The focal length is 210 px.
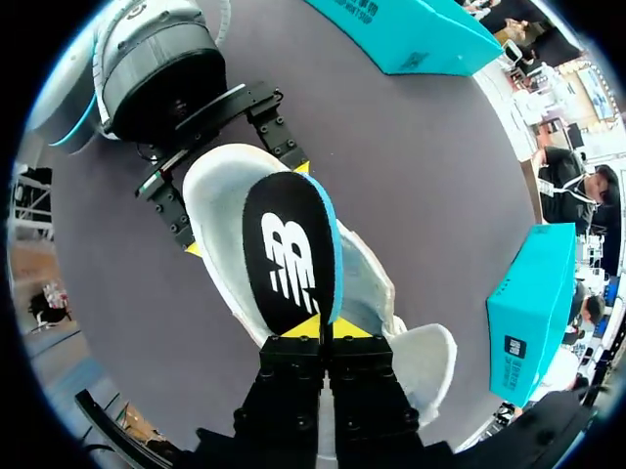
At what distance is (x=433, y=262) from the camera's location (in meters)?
0.24

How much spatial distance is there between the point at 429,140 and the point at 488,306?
29.7cm

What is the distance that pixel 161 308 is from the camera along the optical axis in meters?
0.17

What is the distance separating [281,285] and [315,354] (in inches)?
1.92

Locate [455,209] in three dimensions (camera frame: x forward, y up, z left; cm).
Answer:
(25.1, 4.4, -18.2)

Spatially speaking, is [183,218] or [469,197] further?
[469,197]

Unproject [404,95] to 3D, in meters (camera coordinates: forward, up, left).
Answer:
(0.234, 0.215, -0.114)

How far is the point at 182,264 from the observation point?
175 millimetres

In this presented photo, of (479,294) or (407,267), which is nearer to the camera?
(407,267)

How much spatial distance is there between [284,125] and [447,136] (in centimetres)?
25.9

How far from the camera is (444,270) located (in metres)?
0.25

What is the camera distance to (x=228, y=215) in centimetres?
11.3

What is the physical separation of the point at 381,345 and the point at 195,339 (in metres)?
0.21

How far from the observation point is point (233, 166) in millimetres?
94

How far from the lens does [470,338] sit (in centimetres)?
26.8

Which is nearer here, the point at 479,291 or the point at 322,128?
the point at 322,128

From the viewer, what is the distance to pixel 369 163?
22.0 cm

